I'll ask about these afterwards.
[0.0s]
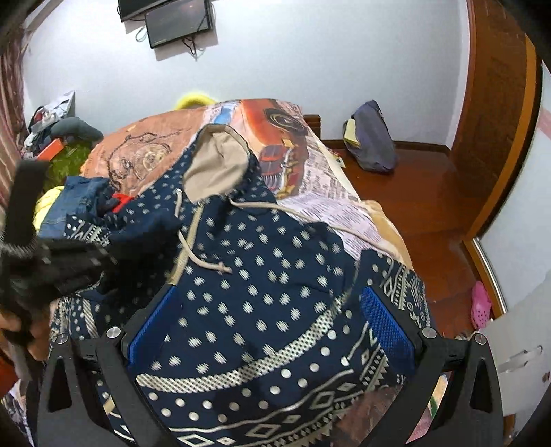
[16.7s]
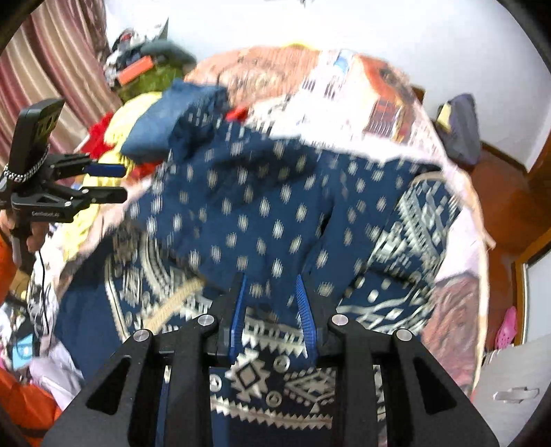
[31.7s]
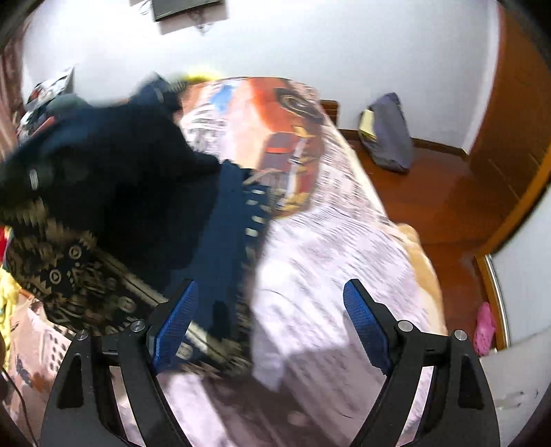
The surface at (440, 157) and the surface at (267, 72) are 140.2 cm apart.
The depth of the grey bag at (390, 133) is 103.3 cm.
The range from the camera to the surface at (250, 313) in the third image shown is 16.5 cm.
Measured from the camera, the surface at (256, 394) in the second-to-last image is 11.8 cm away.
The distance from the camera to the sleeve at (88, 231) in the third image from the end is 26.2 cm.
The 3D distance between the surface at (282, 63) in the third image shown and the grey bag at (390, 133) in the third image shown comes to 73.7 cm.
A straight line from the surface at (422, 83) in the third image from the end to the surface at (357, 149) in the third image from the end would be 81.8 cm long.
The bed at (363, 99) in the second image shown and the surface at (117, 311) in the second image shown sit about 62.3 cm from each other.
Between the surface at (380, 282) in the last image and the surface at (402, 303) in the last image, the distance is 3.3 cm.
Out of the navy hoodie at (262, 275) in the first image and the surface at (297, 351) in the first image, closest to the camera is the surface at (297, 351) in the first image.
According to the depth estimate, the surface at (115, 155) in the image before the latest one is 46.8 cm from the camera.
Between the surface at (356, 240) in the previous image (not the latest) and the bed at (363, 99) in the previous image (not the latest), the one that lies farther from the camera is the bed at (363, 99) in the previous image (not the latest).
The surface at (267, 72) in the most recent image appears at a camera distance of 101.8 cm.
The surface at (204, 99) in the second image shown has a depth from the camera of 37.4 cm.
